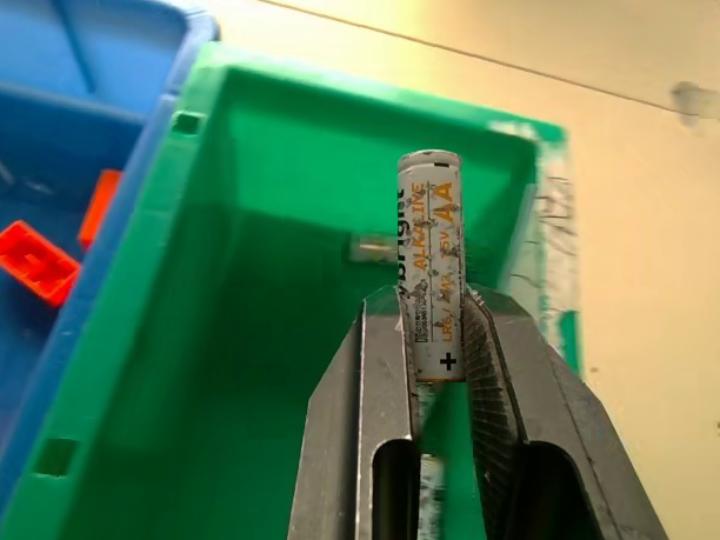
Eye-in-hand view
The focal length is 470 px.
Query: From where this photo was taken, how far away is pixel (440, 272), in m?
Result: Depth: 0.092 meters.
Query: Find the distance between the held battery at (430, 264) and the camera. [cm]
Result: It's roughly 9.3 centimeters from the lens.
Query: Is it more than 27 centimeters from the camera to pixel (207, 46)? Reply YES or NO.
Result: NO
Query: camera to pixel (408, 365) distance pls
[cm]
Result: Roughly 6.8 centimeters from the viewpoint.
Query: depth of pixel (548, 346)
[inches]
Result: Somewhere near 2.8 inches.
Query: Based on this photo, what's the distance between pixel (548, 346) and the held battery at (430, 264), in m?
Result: Somewhere around 0.030 meters.
